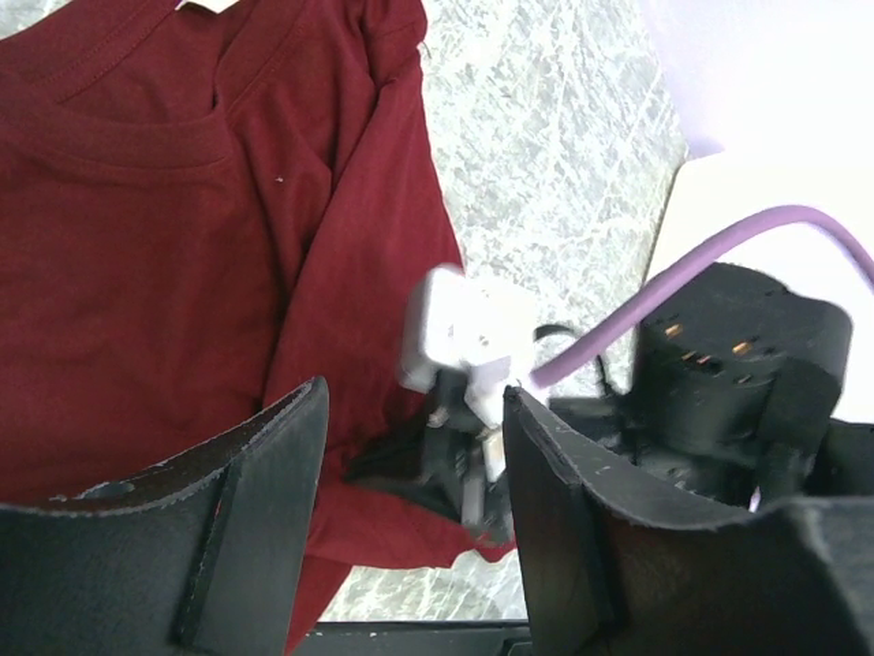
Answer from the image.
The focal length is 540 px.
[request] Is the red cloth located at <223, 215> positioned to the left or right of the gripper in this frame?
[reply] left
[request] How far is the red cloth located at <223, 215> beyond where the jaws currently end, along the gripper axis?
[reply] about 12.3 cm
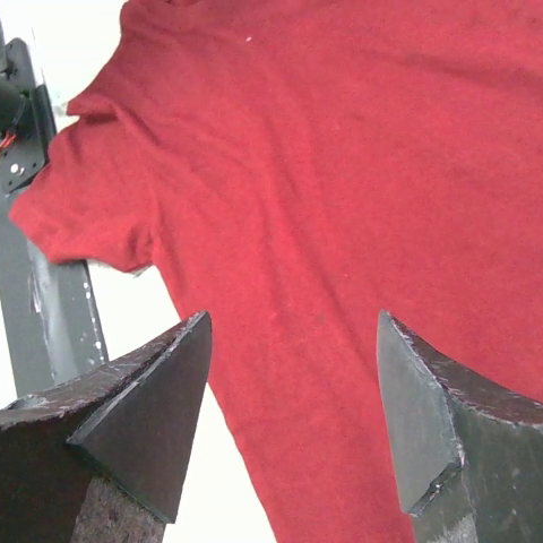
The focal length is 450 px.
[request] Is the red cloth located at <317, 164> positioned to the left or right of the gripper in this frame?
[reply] right
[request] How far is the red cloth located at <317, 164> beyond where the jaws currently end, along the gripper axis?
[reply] about 21.5 cm
